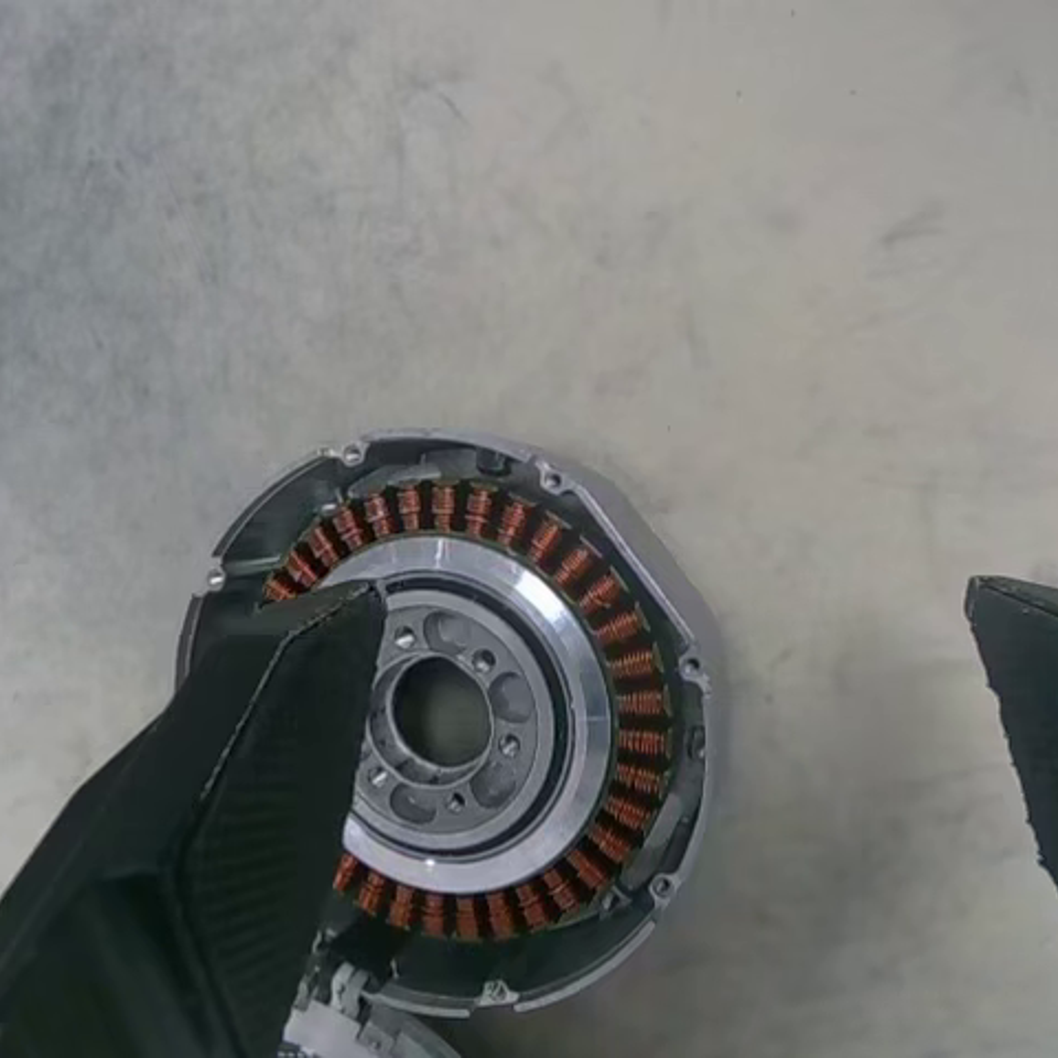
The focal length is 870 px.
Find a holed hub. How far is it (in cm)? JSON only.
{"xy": [452, 715], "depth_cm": 14.5}
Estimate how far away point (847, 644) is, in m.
0.131
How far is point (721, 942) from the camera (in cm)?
13.8
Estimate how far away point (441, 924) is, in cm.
14.2
